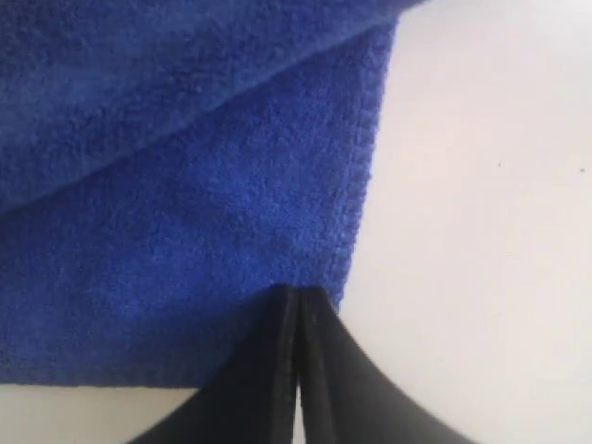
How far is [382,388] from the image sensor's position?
0.247 feet

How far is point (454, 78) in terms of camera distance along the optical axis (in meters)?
0.101

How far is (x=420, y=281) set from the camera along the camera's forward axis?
0.378 feet

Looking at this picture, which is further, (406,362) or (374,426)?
(406,362)

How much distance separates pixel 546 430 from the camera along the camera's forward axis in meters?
0.136

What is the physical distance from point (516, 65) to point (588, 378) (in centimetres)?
9.1

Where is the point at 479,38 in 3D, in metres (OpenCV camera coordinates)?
(0.039, -0.039, 0.099)

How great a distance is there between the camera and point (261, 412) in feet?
0.220

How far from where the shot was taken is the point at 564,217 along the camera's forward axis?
11.5 cm

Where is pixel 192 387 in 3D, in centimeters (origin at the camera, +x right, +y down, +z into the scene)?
(-2.5, 4.1, 11.6)

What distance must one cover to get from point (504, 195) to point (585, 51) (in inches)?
1.42

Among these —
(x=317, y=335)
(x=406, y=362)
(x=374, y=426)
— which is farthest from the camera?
(x=406, y=362)

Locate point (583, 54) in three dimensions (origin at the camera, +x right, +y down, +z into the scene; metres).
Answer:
(0.064, -0.037, 0.103)

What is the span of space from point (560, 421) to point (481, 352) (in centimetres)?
3.6

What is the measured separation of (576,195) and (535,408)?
0.062 metres

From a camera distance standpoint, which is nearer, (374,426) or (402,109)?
(374,426)

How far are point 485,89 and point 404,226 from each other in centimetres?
3.5

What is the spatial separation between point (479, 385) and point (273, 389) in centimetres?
7.7

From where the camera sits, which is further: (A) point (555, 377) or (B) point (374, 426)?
(A) point (555, 377)

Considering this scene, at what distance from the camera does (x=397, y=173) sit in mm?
106

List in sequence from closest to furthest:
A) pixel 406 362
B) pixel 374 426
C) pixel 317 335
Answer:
1. pixel 374 426
2. pixel 317 335
3. pixel 406 362

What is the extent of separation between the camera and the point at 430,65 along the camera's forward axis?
9.9 cm

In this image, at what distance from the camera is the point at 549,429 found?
13.6 centimetres
